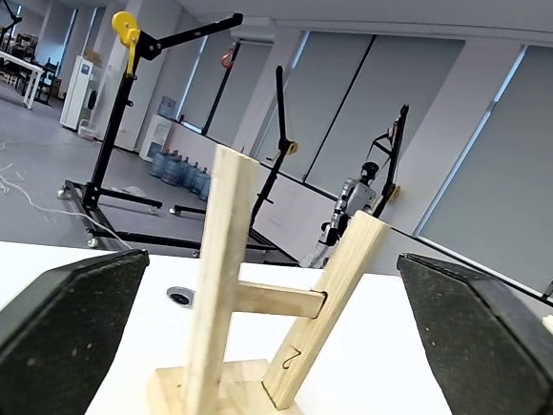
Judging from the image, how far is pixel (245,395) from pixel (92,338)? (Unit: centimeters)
19.4 cm.

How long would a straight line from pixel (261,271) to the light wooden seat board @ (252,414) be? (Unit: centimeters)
47.2 cm.

